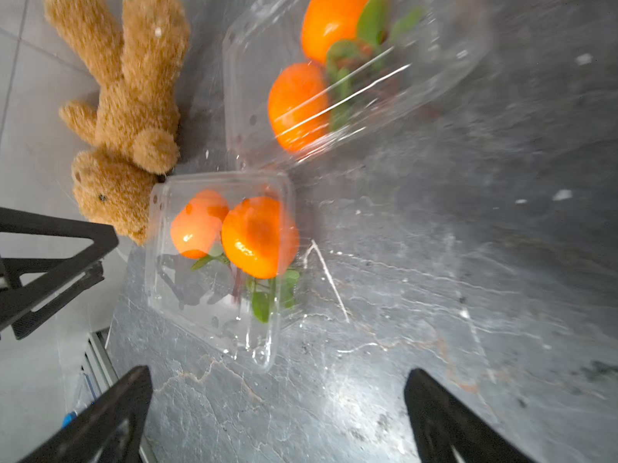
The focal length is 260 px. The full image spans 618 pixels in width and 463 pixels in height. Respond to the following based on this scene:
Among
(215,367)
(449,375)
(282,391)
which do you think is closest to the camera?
(449,375)

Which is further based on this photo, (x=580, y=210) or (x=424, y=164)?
(x=424, y=164)

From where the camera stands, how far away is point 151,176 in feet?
1.144

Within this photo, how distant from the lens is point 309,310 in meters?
0.224

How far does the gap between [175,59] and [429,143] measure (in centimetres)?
29.2

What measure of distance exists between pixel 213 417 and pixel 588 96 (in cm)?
37.3

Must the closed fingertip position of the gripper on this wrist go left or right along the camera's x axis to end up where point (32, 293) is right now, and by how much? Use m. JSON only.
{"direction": "left", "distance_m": 0.152}

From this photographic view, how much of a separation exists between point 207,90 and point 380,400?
37.7 cm

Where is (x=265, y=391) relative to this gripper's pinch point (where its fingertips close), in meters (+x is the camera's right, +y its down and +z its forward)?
(-0.032, 0.089, 0.144)

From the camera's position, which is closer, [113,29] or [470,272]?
[470,272]

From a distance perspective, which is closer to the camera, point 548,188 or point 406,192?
point 548,188

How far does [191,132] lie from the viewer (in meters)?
0.352

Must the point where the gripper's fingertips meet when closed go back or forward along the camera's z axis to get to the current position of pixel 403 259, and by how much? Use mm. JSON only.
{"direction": "forward", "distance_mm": 96}

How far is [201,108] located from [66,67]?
20.8 cm

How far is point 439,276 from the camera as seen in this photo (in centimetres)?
17.8

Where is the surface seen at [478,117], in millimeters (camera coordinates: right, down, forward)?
(106, -67, 178)

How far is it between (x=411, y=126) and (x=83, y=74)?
0.462 m

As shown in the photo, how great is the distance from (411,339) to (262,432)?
6.39 inches

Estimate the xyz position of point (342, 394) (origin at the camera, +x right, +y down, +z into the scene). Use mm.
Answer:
(24, 116, 202)

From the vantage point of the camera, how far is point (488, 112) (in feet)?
0.577

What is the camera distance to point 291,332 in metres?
0.231

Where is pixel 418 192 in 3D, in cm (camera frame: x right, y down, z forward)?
(7.5, -2.5, 19.1)

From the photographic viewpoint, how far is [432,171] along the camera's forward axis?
18.8 cm

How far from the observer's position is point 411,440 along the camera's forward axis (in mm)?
175

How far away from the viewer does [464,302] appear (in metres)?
0.170

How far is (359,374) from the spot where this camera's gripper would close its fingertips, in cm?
12.2

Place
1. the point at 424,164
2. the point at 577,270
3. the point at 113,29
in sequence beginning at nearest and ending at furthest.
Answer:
1. the point at 577,270
2. the point at 424,164
3. the point at 113,29
